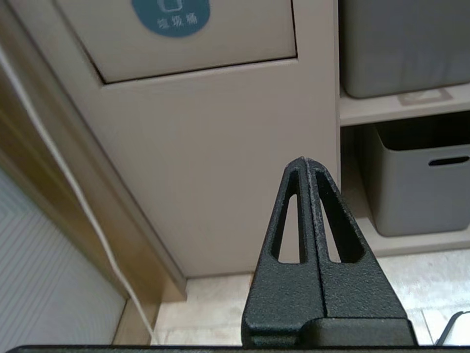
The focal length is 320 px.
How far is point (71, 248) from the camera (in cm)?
57.9
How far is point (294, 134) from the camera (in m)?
0.545
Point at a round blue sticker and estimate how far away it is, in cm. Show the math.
Position in the image: (174, 18)
Edges: (139, 18), (208, 18)
Size in the image = 208 - 139 = 69 px
True size: about 9.0 cm
Depth = focal length * true size / size in the image = 320 * 9.0 / 69 = 41.7 cm
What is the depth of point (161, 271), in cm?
74.2
